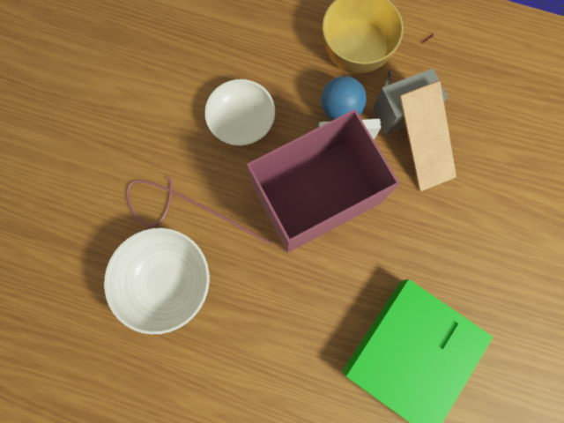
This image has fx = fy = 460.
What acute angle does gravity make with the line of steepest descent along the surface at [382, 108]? 0 deg
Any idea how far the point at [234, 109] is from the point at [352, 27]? 9.2 inches
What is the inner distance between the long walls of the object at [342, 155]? 4.2 inches
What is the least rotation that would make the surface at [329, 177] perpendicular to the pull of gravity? 0 deg
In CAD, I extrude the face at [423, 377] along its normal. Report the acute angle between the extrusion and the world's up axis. 0 deg
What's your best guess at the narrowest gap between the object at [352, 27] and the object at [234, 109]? 4.4 inches
